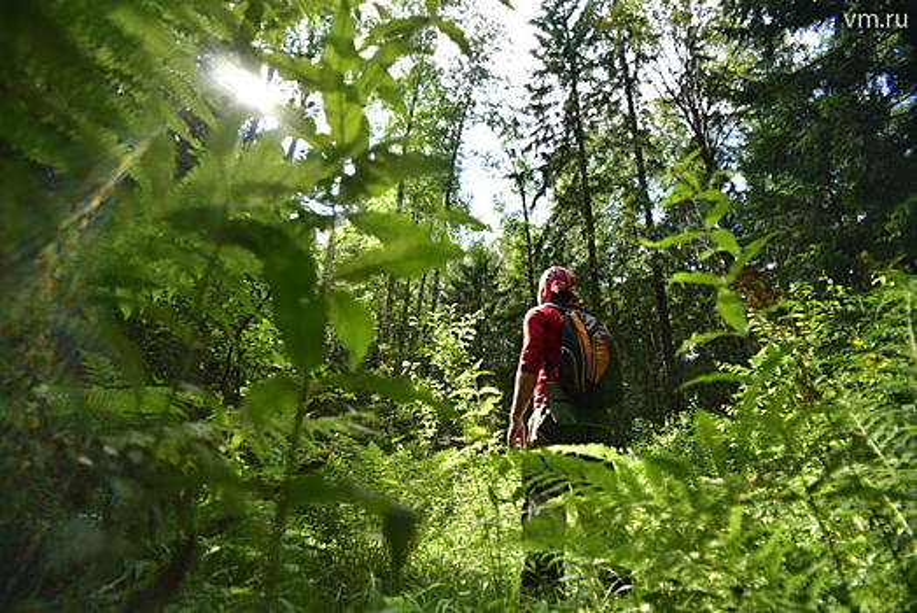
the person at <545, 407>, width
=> 0.52 metres.
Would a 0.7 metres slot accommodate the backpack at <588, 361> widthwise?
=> Yep.
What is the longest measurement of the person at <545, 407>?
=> 1.77 metres.
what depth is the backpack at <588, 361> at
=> 3.16 metres.
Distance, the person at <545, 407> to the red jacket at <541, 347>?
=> 0.33 metres.
